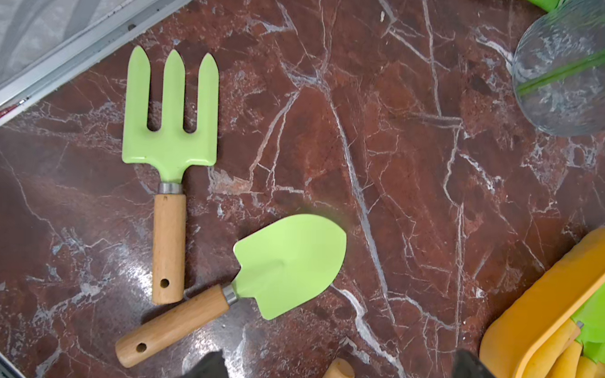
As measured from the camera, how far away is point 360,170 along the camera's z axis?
0.942 ft

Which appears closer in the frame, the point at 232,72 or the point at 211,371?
the point at 211,371

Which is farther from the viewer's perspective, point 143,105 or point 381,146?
point 381,146

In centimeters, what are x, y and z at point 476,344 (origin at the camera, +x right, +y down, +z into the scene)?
(18.6, 15.6, 29.9)

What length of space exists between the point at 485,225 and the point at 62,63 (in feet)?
1.328

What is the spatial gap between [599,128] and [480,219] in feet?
0.438

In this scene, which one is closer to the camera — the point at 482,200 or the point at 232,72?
the point at 232,72

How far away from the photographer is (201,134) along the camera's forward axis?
0.264m

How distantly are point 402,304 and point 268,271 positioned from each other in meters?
0.137

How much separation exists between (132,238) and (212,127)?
0.356 ft

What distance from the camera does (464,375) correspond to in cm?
8.0

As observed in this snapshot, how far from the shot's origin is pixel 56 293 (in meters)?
0.265

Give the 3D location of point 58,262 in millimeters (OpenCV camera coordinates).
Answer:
(-191, 55, 265)

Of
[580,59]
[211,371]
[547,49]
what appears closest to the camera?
[211,371]

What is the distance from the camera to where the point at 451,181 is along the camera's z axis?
0.295 metres

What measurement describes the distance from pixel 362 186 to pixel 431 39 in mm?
157

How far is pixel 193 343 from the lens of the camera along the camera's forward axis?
10.81 inches

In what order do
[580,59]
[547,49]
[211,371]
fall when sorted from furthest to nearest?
[547,49]
[580,59]
[211,371]

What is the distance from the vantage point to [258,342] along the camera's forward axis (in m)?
0.280

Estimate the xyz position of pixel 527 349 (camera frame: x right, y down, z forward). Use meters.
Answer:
(0.196, 0.130, 0.237)

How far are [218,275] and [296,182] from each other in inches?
4.07

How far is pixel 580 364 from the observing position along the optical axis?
298 mm

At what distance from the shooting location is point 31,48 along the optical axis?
0.264m
